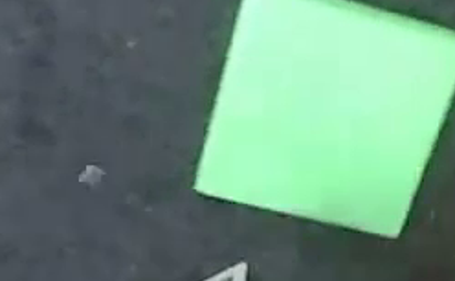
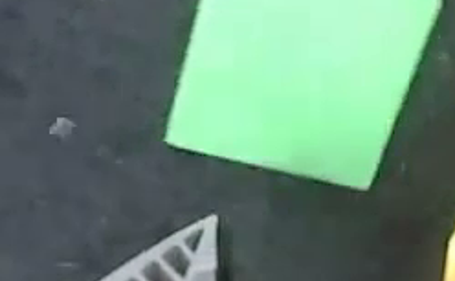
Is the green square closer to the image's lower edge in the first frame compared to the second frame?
yes

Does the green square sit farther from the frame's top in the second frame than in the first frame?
no

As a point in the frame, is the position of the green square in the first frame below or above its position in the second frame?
below

